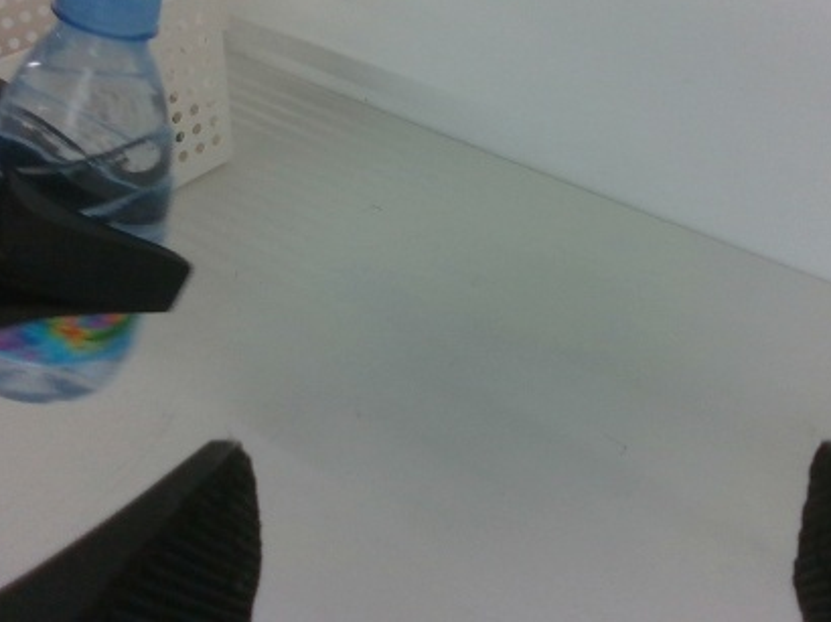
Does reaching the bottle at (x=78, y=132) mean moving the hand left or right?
left
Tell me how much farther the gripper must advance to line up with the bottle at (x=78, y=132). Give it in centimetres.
About 18.0 cm, forward only.
